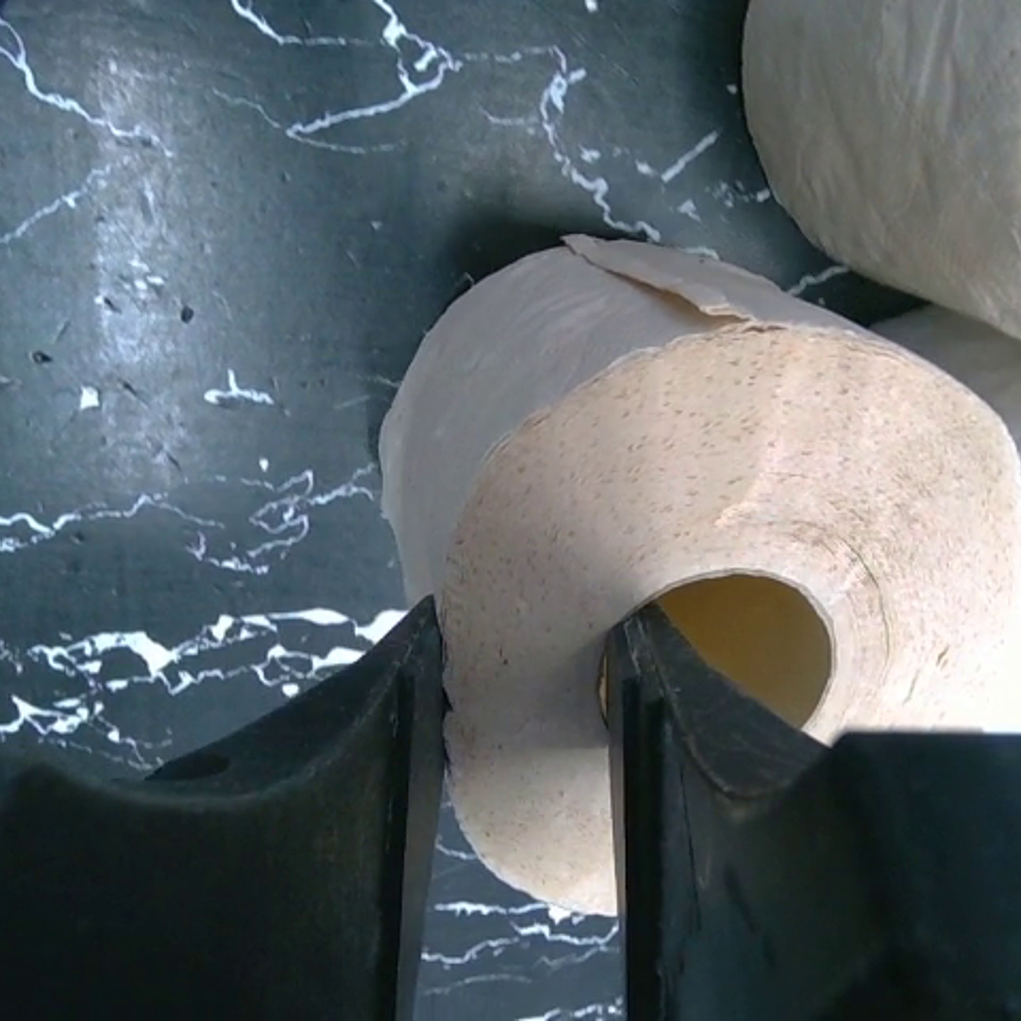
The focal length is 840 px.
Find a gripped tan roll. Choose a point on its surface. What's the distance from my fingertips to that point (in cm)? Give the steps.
Where the fingertips would meet: at (534, 612), depth ≈ 14.9 cm
Gripped tan roll: at (628, 426), depth ≈ 11.6 cm
Forward = object depth - fingertip depth = 11.6 - 14.9 = -3.3 cm
Right of the fingertips ≈ 1.5 cm
Down from the fingertips ≈ -2.9 cm
Distance = √(forward² + right² + down²) = √((-3.3)² + 1.5² + (-2.9)²) = 4.6 cm
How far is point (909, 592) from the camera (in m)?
0.138
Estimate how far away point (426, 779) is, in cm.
10.2
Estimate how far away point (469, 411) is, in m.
0.137
